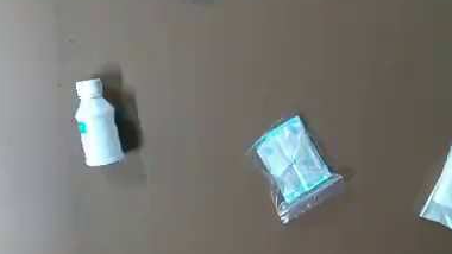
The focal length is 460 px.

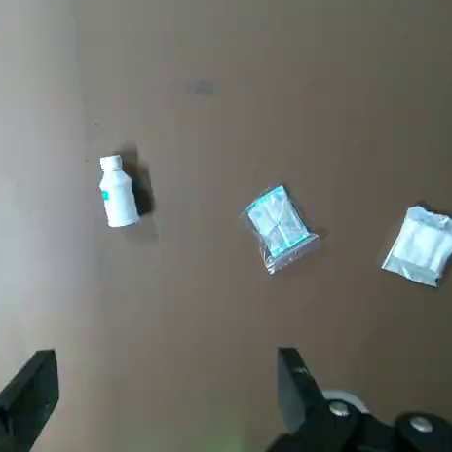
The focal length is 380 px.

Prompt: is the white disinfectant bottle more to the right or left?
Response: Left

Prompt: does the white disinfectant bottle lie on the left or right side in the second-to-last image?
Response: Left

